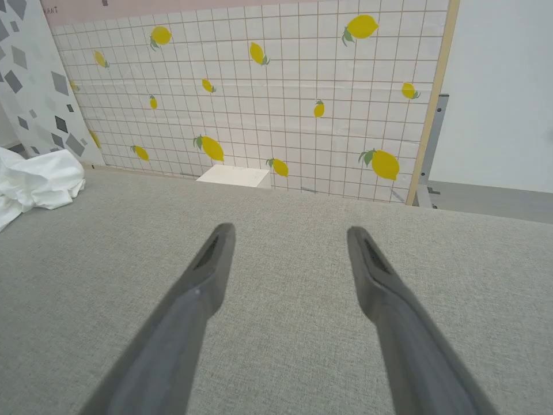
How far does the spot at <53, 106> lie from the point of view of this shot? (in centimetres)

116.0

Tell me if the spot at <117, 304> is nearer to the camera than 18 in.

Yep

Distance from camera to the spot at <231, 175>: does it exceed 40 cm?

Yep

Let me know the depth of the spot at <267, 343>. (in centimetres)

21.6

